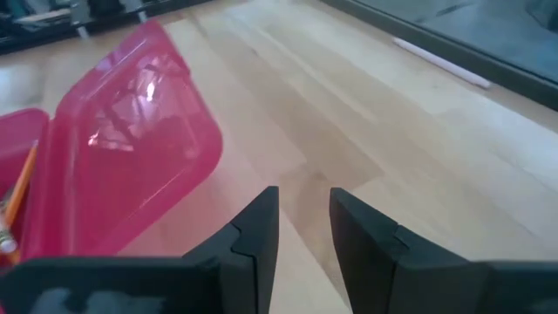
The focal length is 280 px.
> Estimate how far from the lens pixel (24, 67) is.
0.441 metres.
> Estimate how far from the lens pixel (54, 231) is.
0.187 metres.
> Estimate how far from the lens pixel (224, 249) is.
0.062 metres.
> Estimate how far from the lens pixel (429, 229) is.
0.205 metres.
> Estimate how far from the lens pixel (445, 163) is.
0.247 metres.
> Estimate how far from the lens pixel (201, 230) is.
0.219 metres.
